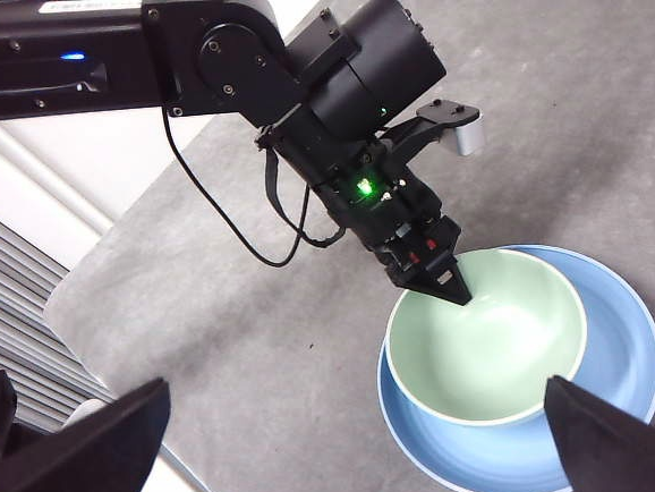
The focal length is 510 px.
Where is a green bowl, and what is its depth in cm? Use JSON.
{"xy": [484, 329], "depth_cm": 38.9}
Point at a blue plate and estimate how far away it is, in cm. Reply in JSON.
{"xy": [620, 391], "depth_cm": 34.3}
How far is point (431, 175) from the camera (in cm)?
54.9
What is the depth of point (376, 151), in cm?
31.3
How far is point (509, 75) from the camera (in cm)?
58.9
